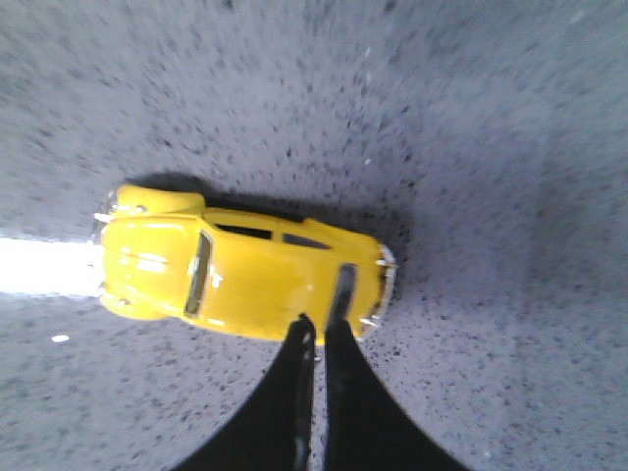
the surface at column 444, row 82 camera distance	0.195 m
the surface at column 118, row 385 camera distance	0.193 m
the surface at column 579, row 54 camera distance	0.201 m
the surface at column 552, row 211 camera distance	0.210 m
the surface at column 204, row 426 camera distance	0.201 m
the surface at column 32, row 197 camera distance	0.179 m
